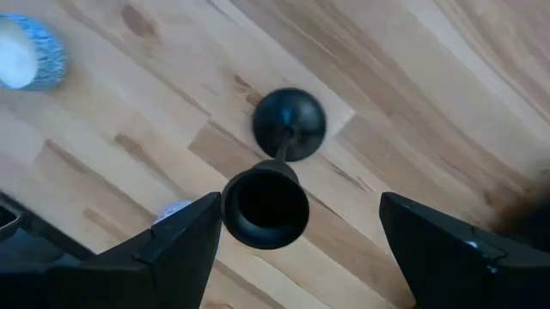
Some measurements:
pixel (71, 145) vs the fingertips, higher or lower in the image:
Higher.
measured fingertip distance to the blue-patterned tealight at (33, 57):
268 millimeters.
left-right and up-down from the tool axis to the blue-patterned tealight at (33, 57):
Left 217 millimeters, up 52 millimeters.
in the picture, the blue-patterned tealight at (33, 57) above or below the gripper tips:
Above.
